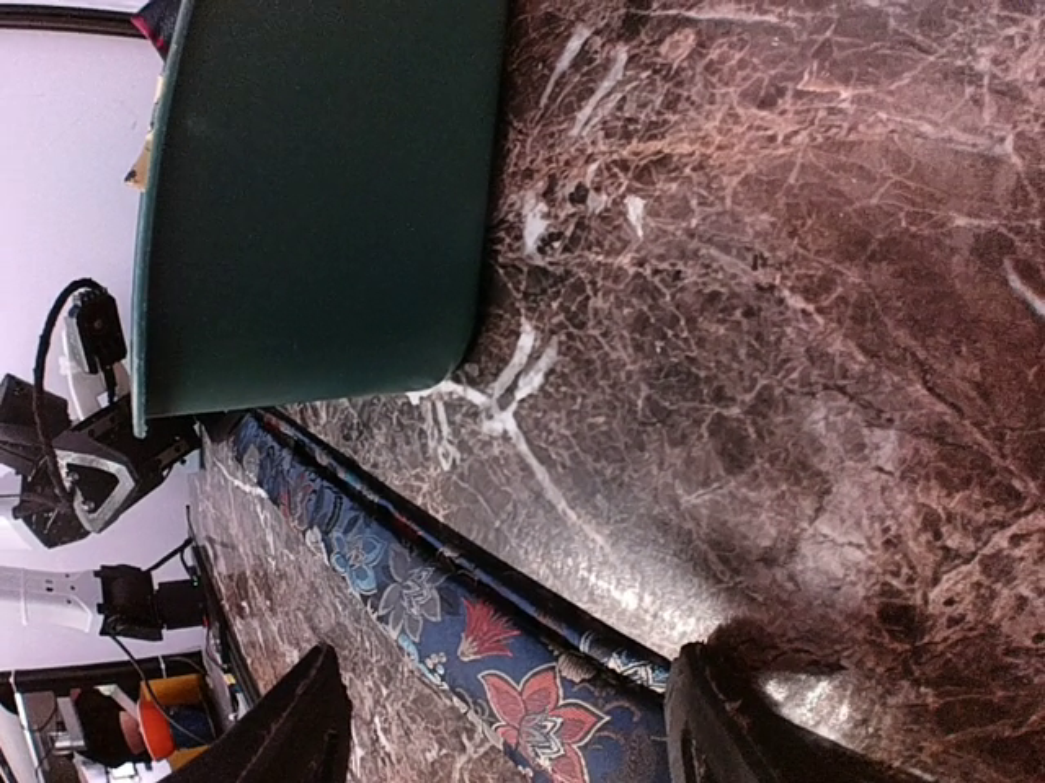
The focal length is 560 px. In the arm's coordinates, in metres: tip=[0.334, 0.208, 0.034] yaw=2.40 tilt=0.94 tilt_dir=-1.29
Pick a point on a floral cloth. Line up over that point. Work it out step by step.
Floral cloth: at (564, 692)
Going straight down, the gripper lands at: (606, 633)
Offset right in the image: about -0.006 m
Offset up in the image: about -0.015 m
Image right, in the arm's axes = (cos(yaw), sin(yaw)) = (cos(2.40), sin(2.40)) = (-0.737, 0.675)
Image up, in the arm's axes = (-sin(yaw), cos(yaw)) = (-0.675, -0.737)
Move = offset right * image right + offset up * image up = -0.006 * (-0.737, 0.675) + (-0.015) * (-0.675, -0.737) = (0.015, 0.007) m
Target = tip + move = (0.334, 0.208) + (0.015, 0.007) = (0.349, 0.215) m
Distance to move = sqrt(0.015^2 + 0.007^2) = 0.017 m
Lined up before the move (within 0.02 m)? 0.017 < 0.02, so yes
